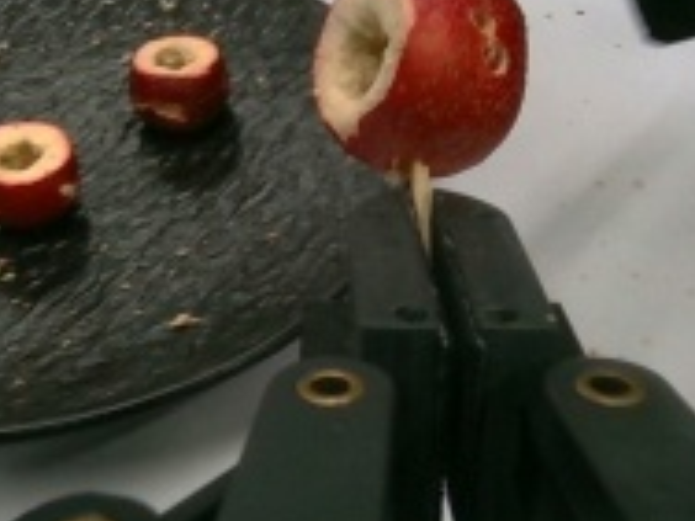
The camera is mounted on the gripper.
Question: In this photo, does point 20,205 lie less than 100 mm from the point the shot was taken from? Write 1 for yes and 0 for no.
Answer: 0

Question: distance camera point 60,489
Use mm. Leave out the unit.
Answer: 174

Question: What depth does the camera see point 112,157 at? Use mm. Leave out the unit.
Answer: 235

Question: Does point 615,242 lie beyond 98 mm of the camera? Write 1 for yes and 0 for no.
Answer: 1

